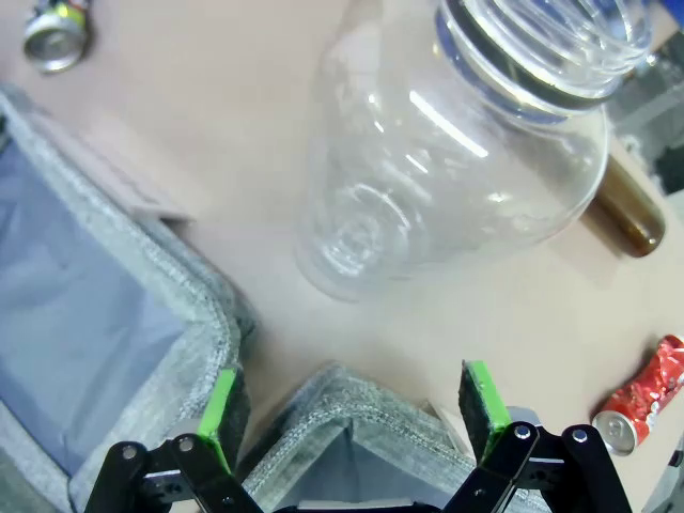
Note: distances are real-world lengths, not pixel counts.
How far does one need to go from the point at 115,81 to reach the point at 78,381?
232 mm

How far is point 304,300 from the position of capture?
9.95 inches

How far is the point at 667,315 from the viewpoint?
30.1cm

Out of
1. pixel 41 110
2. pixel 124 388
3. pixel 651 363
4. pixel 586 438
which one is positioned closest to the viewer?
pixel 586 438

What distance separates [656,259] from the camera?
1.011ft

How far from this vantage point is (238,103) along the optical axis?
0.27m

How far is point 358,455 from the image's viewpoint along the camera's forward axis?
232 millimetres

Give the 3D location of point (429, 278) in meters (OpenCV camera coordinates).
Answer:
(0.060, 0.010, 0.268)

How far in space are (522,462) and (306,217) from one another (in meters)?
0.21

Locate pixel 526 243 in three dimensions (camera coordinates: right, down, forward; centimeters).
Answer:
(14.5, -1.6, 28.4)

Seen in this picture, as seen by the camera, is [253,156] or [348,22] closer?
[253,156]

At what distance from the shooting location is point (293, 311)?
0.25 meters

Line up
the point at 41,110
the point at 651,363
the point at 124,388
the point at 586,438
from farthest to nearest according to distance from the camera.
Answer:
1. the point at 651,363
2. the point at 41,110
3. the point at 124,388
4. the point at 586,438

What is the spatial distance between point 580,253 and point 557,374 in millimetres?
105

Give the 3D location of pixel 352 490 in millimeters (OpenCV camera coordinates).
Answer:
(6, 150, 229)

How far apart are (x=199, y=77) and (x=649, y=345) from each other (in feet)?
1.55

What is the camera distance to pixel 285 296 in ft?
0.82

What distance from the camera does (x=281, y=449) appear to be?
0.521 feet

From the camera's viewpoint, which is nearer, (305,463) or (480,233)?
(305,463)

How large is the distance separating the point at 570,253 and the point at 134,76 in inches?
15.35

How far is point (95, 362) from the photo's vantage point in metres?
0.21

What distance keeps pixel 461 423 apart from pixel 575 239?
0.18 metres
